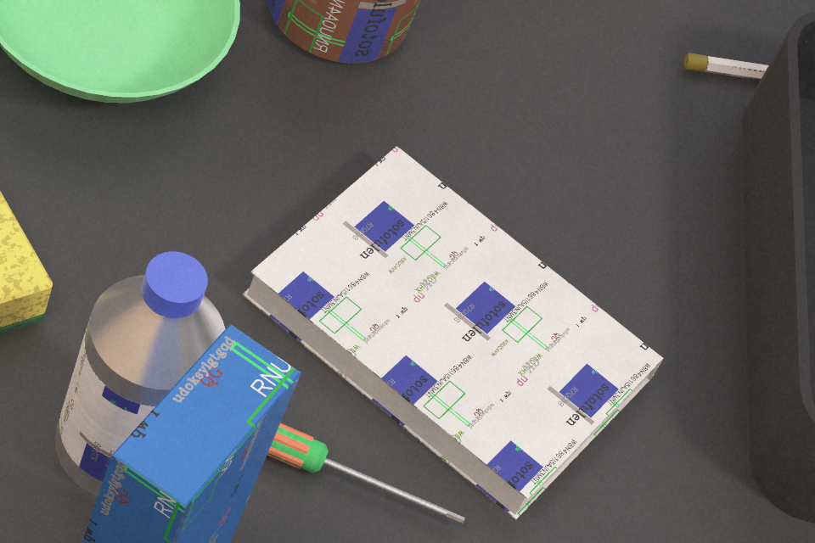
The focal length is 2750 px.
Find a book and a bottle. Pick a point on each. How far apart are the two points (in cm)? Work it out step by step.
Book: at (453, 329), depth: about 150.7 cm
Bottle: at (132, 361), depth: about 132.7 cm
Difference across the image: about 15.8 cm
Depth difference = 150.7 - 132.7 = 18.0 cm
Total distance = sqrt(difference across the image^2 + depth difference^2) = sqrt(15.8^2 + 18.0^2) = 24.0 cm
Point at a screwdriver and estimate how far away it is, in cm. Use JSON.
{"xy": [315, 456], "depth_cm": 144.3}
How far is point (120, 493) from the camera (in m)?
1.219
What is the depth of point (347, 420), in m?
1.481
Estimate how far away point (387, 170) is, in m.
1.561
